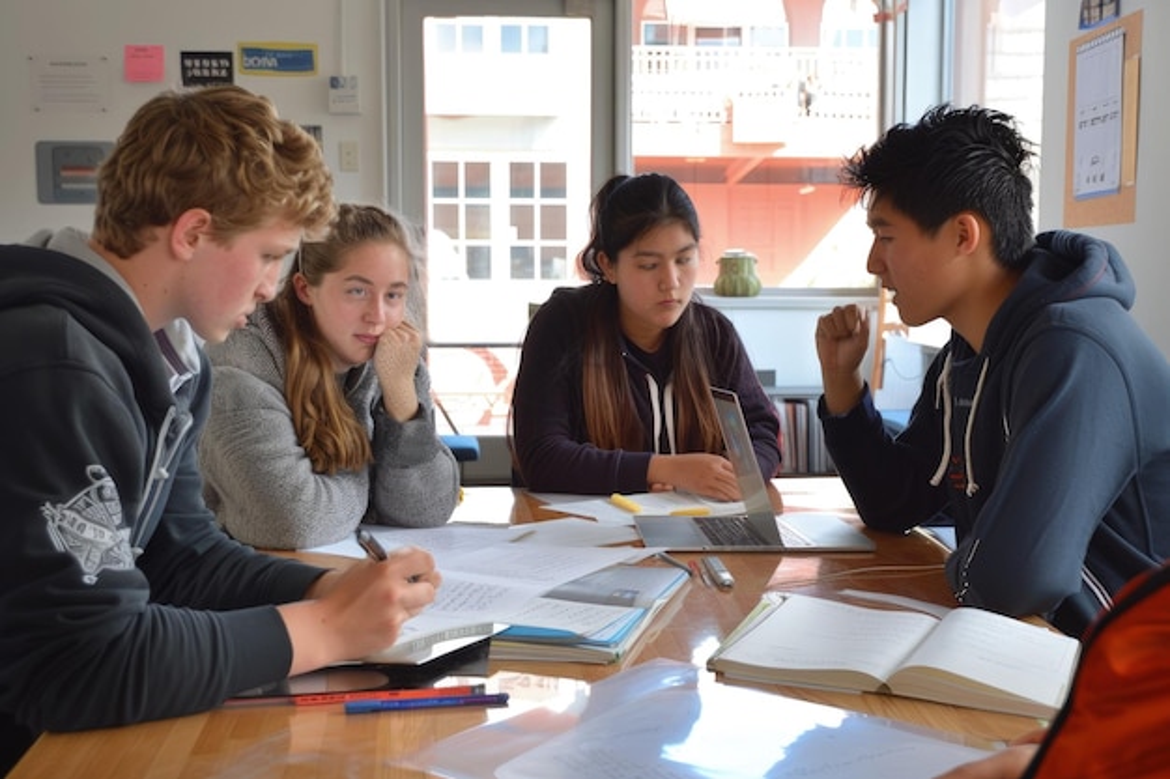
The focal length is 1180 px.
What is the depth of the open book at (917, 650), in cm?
102.7
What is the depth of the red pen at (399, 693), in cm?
95.5
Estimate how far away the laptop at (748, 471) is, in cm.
161.6
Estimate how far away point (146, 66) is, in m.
4.168
